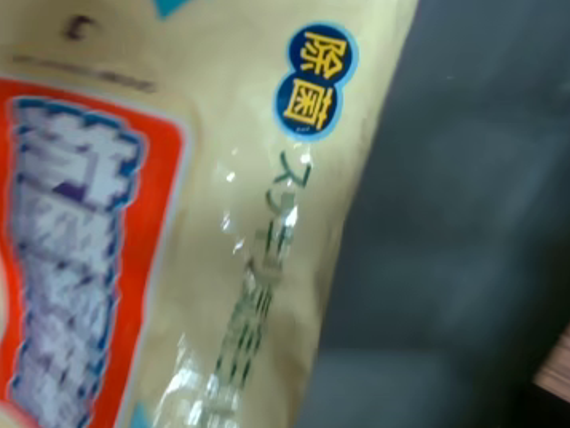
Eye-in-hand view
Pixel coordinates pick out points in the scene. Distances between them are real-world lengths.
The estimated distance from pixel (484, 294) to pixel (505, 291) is 0.5 centimetres.
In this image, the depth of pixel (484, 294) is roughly 15.1 centimetres.
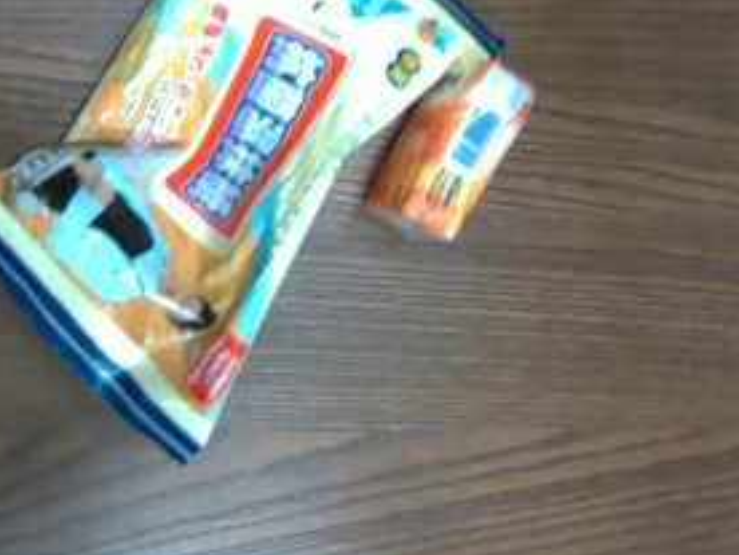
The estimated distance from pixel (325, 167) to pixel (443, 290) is 9.2 centimetres.
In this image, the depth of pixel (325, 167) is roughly 35.7 centimetres.
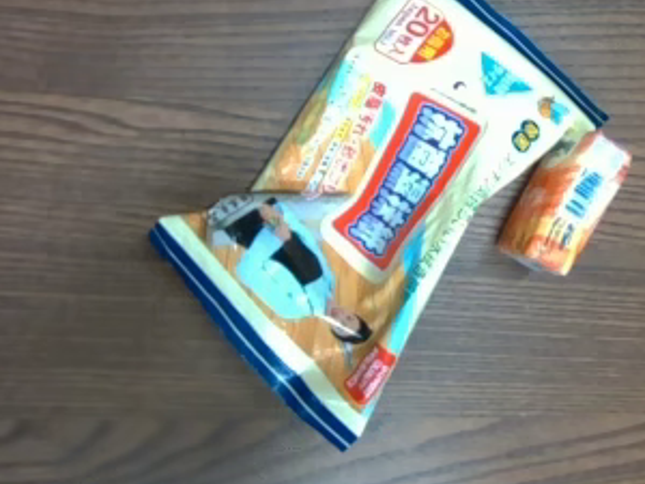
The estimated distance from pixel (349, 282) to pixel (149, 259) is 10.9 centimetres.
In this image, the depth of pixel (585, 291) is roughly 38.9 centimetres.
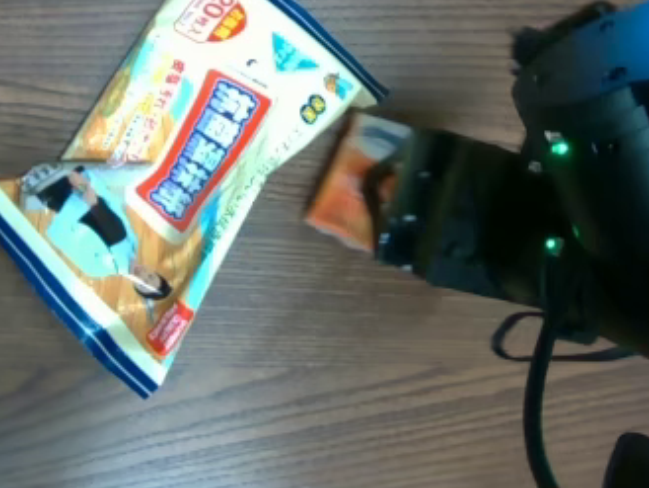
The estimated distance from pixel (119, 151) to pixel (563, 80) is 23.2 centimetres.
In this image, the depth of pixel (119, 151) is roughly 34.0 centimetres.
